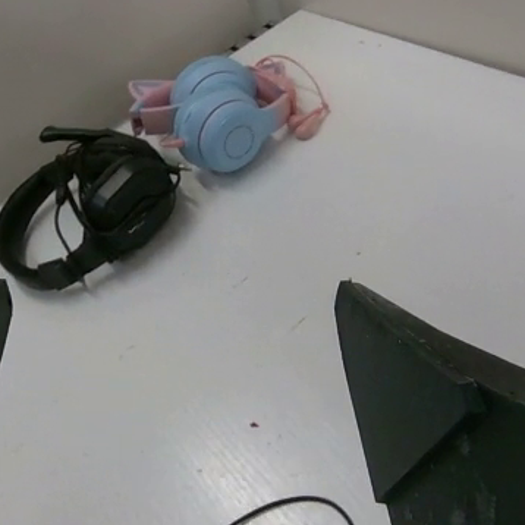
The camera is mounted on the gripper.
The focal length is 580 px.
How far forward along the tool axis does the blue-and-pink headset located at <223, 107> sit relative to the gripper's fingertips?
About 328mm.
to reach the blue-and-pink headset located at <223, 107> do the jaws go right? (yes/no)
Yes.
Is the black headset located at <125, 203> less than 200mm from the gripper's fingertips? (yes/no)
No.
